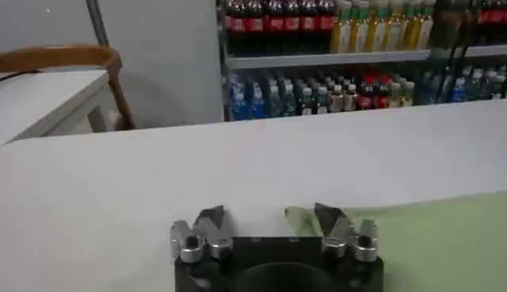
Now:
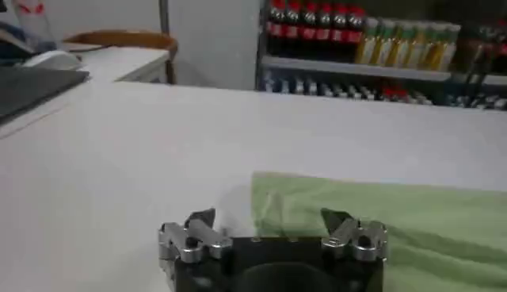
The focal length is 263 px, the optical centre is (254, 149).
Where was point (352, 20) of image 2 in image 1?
[322, 3]
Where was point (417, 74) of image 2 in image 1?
[398, 56]
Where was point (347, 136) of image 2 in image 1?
[424, 188]
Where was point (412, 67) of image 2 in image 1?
[391, 48]
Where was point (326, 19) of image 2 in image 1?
[294, 6]
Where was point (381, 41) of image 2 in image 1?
[356, 24]
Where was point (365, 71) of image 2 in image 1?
[341, 59]
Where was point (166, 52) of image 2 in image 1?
[102, 73]
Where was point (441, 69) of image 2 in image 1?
[421, 47]
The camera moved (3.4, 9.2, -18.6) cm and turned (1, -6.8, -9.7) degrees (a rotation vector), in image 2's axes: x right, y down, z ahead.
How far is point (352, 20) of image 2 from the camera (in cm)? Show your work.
In image 1: (322, 3)
Lens distortion: small
Corrected for the turn = (322, 3) rotated by (-1, 6.8, 9.7) degrees = (380, 19)
Disparity in x = 380 - 352 = 28 px
Pixels from centre = 380 - 254 = 126 px
Depth = (focal length · move right - pixels from centre · move ahead) / disparity = (263 · 3.4 - 126 · (-18.6)) / 28 = (894.2 - (-2343.6)) / 28 = 3237.8 / 28 = 115.6 cm
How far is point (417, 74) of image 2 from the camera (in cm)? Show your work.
In image 1: (398, 56)
Lens distortion: small
Corrected for the turn = (398, 56) rotated by (-1, 6.8, 9.7) degrees = (455, 84)
Disparity in x = 455 - 417 = 38 px
Pixels from centre = 455 - 254 = 201 px
Depth = (focal length · move right - pixels from centre · move ahead) / disparity = (263 · 3.4 - 201 · (-18.6)) / 38 = (894.2 - (-3738.6)) / 38 = 4632.8 / 38 = 121.9 cm
